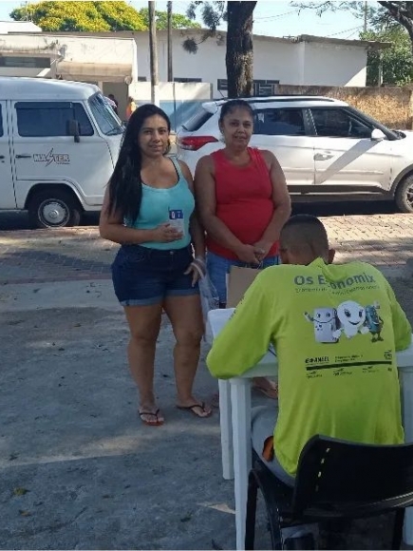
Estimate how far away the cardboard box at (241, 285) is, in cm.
426.2
